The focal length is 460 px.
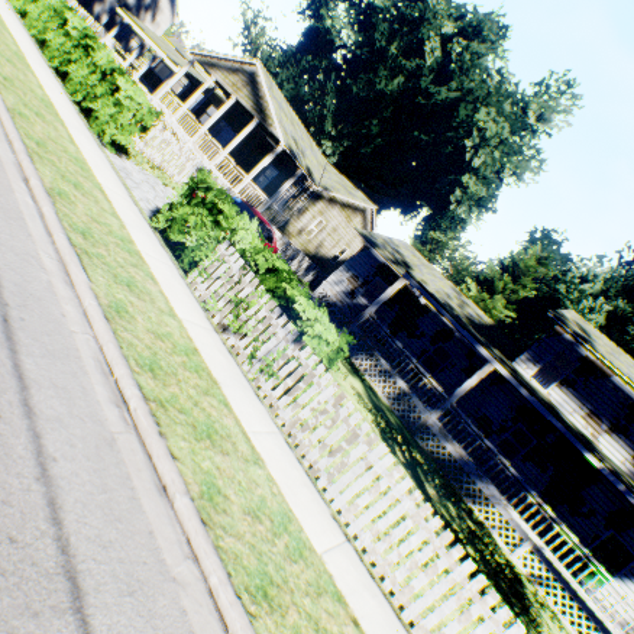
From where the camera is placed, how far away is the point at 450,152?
1991 inches

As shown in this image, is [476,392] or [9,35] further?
[476,392]

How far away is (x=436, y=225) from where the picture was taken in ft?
221

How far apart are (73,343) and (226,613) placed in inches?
116

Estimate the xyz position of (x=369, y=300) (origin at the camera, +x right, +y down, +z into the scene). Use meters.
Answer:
(2.94, -1.11, 27.00)

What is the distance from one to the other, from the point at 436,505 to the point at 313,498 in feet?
26.1

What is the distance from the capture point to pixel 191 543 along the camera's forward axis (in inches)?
171

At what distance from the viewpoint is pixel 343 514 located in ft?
23.8

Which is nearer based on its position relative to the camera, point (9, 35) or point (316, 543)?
point (316, 543)

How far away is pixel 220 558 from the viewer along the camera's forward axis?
4.42 meters

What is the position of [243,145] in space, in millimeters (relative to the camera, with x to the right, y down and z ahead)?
(-4682, -10962, 28040)

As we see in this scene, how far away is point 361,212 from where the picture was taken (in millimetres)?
31087

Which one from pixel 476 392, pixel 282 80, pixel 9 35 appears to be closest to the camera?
pixel 9 35

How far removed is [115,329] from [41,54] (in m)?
13.7

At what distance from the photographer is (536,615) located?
14.0m

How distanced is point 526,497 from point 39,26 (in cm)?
2705

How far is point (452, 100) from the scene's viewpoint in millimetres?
50214

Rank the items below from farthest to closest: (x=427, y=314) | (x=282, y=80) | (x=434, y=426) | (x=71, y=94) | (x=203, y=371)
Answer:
(x=282, y=80) > (x=427, y=314) > (x=434, y=426) > (x=71, y=94) > (x=203, y=371)

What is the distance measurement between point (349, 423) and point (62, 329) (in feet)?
14.5

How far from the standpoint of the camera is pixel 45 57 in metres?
13.7

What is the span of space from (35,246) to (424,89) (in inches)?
2263

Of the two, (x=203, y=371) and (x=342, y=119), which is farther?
(x=342, y=119)

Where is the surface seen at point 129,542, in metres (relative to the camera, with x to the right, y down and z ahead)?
(-1.50, 1.75, 3.80)
